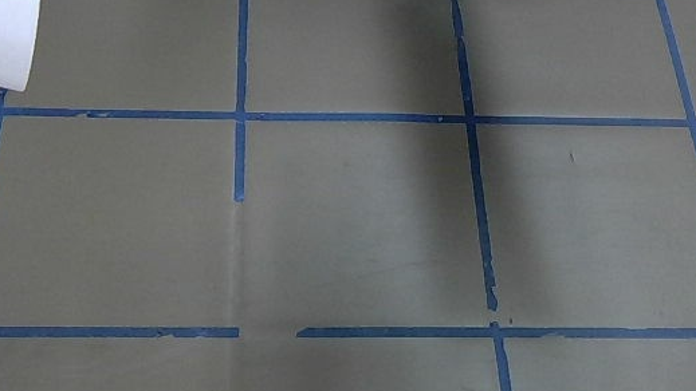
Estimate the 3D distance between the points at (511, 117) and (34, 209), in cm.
49.6
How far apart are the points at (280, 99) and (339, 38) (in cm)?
10.7
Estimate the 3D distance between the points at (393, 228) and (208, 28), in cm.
31.3
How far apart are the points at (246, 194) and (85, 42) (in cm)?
25.8
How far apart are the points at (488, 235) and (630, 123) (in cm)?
21.4
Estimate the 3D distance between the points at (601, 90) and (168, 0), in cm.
48.4
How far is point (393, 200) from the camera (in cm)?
93.1
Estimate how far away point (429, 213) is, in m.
0.925
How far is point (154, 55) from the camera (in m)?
0.999
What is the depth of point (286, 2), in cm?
104.5
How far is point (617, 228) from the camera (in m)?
0.923
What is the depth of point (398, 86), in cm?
99.6
